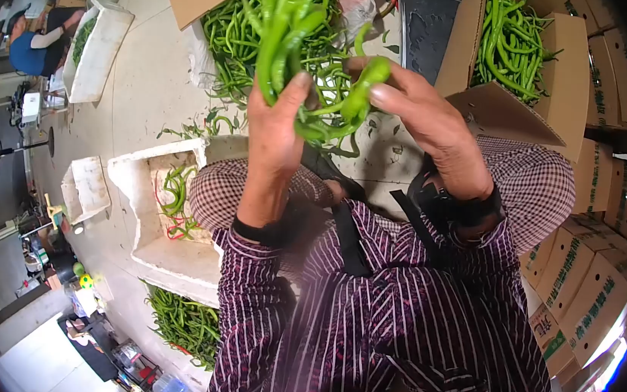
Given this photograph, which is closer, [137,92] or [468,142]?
[468,142]

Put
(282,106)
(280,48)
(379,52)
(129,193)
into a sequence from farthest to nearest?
(129,193), (379,52), (282,106), (280,48)

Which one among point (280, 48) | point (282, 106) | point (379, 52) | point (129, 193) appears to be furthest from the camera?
point (129, 193)

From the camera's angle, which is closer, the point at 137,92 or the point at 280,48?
the point at 280,48

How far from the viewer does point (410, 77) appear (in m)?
0.20

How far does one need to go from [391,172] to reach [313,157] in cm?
23.9

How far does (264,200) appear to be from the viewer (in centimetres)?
26.4

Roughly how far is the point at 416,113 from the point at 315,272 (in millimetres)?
306

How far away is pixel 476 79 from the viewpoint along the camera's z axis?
0.983ft

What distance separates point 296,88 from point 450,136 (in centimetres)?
15.5

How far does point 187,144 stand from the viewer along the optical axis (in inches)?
20.29

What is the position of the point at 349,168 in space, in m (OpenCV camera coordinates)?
(0.108, -0.083, 0.700)

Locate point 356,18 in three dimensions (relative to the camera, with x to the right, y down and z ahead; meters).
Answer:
(0.127, -0.493, 0.507)

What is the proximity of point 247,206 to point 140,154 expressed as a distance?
1.911 ft

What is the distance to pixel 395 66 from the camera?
203mm

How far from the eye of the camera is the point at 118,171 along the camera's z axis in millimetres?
726

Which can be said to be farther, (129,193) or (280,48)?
(129,193)

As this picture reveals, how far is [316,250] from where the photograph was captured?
403mm

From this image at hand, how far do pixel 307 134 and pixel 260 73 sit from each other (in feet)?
0.27

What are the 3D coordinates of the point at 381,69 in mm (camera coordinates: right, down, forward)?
(59, -108, 174)

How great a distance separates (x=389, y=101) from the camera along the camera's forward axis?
0.560ft

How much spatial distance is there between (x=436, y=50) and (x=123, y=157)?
1.05 m

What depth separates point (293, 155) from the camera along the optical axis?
10.08 inches
